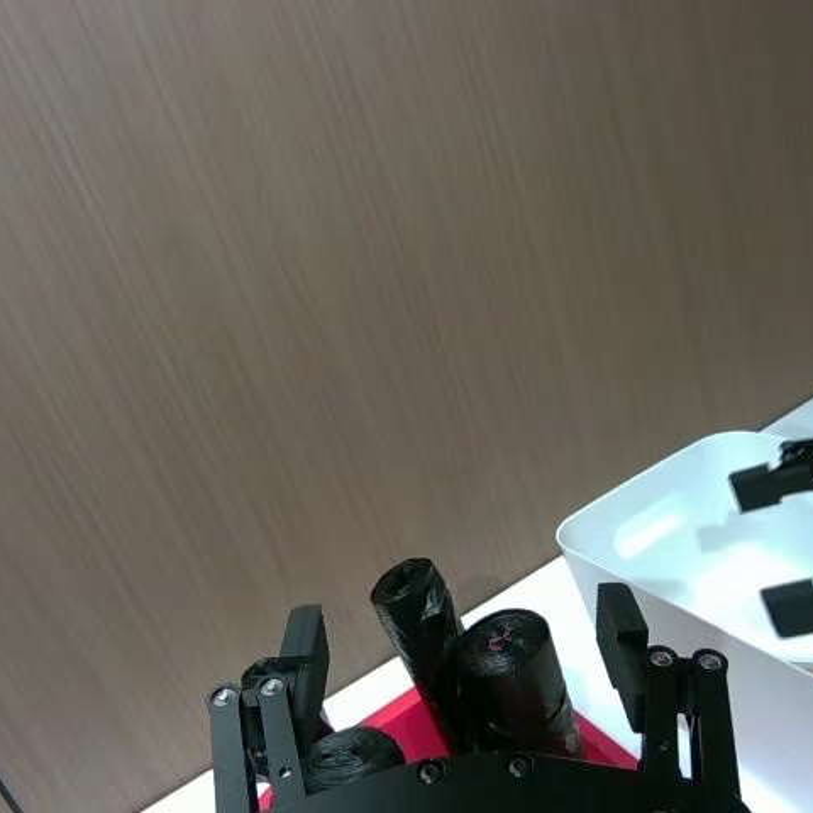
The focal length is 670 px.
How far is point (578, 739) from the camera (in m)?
0.320
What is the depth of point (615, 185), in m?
0.642
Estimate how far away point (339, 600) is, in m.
0.565
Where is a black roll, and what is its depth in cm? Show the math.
Pixel: (519, 710)
Edge pixels: (463, 702), (562, 678)
Span in the image = sqrt((562 - 463)^2 + (702 - 678)^2) = 102 px
Actual span: about 4.7 cm
Depth = focal length * actual span / span in the image = 670 * 4.7 / 102 = 30.9 cm
